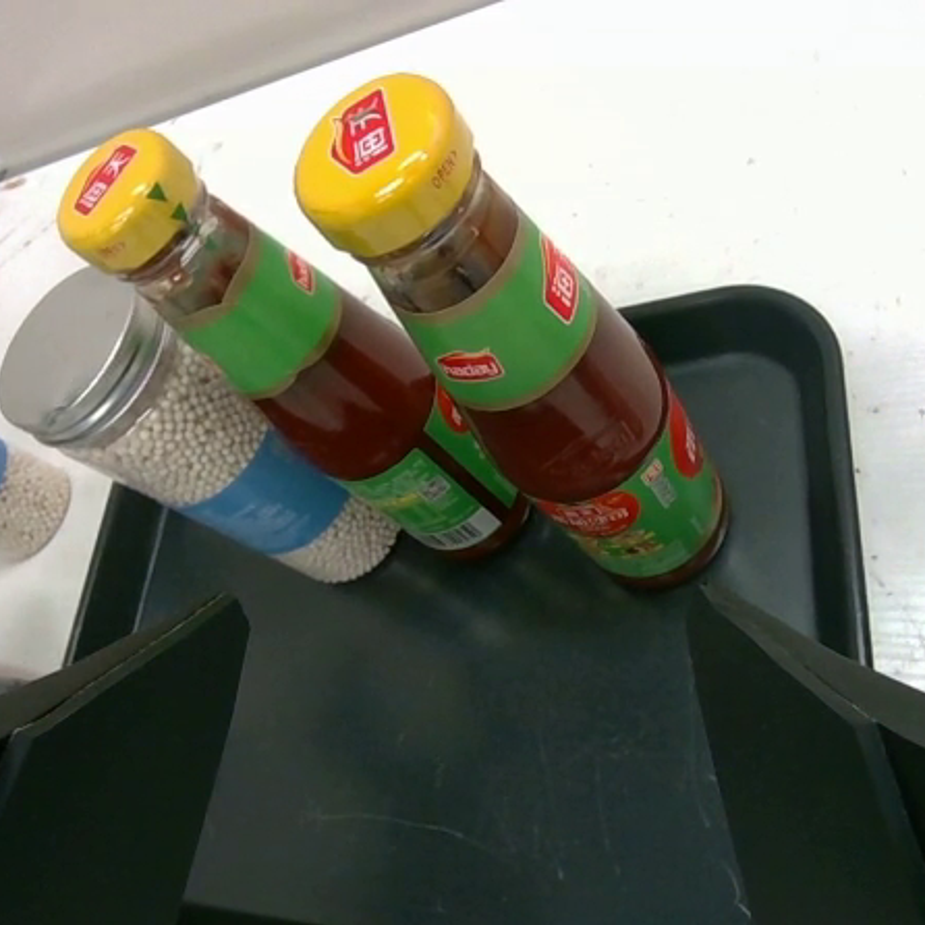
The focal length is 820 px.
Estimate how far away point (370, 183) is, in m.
0.139
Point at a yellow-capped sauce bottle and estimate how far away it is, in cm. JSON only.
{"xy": [550, 374], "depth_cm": 18.2}
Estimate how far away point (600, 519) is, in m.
0.232
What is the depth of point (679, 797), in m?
0.259
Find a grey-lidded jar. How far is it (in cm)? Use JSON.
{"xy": [102, 382], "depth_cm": 22.9}
